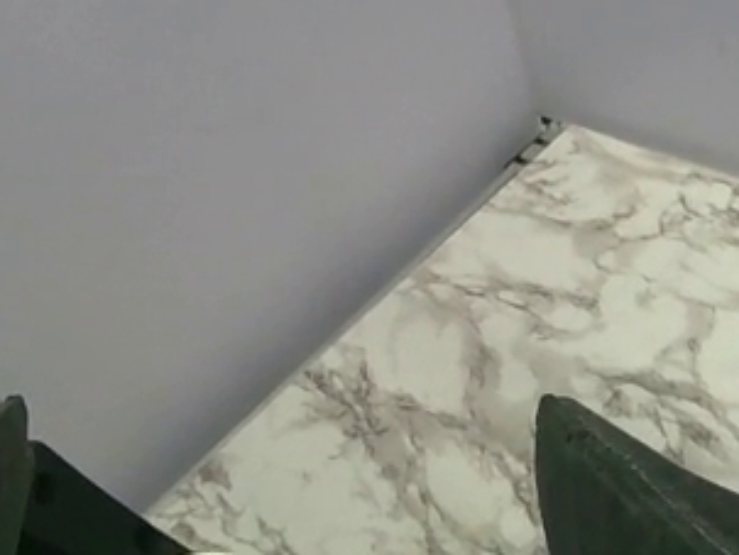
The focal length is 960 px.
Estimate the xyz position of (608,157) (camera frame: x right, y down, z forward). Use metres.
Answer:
(0.219, -0.110, 0.900)

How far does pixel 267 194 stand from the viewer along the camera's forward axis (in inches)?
31.22

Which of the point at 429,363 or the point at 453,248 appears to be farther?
the point at 453,248

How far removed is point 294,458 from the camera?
2.575 ft

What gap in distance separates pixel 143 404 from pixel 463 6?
44.6 centimetres

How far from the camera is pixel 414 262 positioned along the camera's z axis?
898 mm

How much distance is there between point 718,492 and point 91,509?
0.547ft

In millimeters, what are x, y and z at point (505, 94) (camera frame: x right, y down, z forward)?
(130, -177, 943)

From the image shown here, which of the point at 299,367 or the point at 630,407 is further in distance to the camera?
the point at 299,367

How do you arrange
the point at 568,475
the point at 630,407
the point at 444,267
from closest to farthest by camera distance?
the point at 568,475
the point at 630,407
the point at 444,267

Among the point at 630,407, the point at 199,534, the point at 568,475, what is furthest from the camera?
the point at 199,534

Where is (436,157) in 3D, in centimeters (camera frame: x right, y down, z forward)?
(6.2, -11.2, 91.2)

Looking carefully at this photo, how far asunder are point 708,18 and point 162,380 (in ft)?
1.69

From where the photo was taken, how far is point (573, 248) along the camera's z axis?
83.9 centimetres

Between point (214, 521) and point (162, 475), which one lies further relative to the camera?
point (162, 475)

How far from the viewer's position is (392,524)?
28.16 inches

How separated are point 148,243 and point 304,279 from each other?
0.560 ft

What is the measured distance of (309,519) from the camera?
74.2 cm

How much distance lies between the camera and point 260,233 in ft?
2.63

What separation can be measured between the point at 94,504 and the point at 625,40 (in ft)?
2.31

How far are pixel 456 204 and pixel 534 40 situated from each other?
17.1 centimetres

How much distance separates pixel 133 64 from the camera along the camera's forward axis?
66.9cm

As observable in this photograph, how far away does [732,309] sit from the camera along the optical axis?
74.7 centimetres
